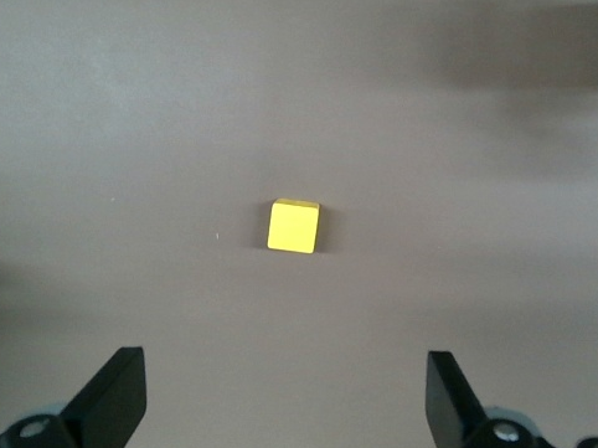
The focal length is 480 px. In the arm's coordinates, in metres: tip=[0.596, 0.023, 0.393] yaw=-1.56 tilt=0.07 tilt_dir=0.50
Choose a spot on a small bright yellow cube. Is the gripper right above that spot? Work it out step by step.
Small bright yellow cube: at (295, 217)
Where the gripper would land: (320, 220)
Gap right in the image ≈ -0.025 m
Gap up in the image ≈ 0.008 m
Image right, in the arm's axes = (cos(yaw), sin(yaw)) = (cos(-1.56), sin(-1.56)) = (0.011, -1.000)
Image up, in the arm's axes = (-sin(yaw), cos(yaw)) = (1.000, 0.011)
Move = gap right × image right + gap up × image up = -0.025 × (0.011, -1.000) + 0.008 × (1.000, 0.011) = (0.008, 0.025) m
Goal = tip + move = (0.596, 0.023) + (0.008, 0.025) = (0.604, 0.048) m
Length of the move = √(0.008² + 0.025²) = 0.026 m
Lined up (within 0.02 m)? 0.026 ≥ 0.02, so no
